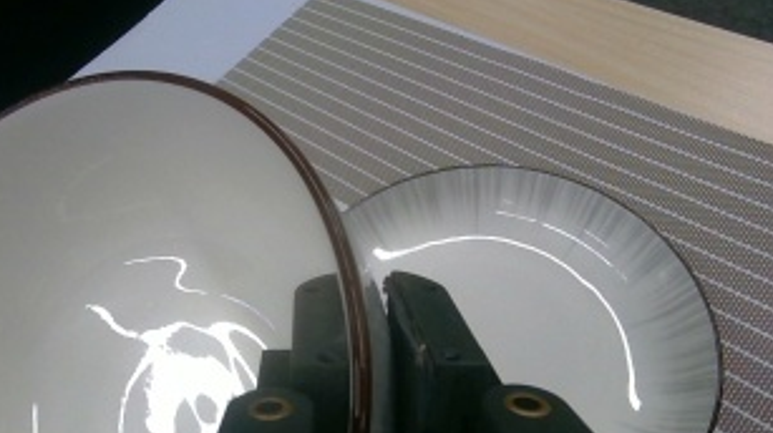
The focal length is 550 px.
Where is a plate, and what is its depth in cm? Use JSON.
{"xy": [572, 285], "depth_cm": 26.1}
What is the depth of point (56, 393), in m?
0.17
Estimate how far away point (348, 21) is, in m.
0.41
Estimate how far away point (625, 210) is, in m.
0.25
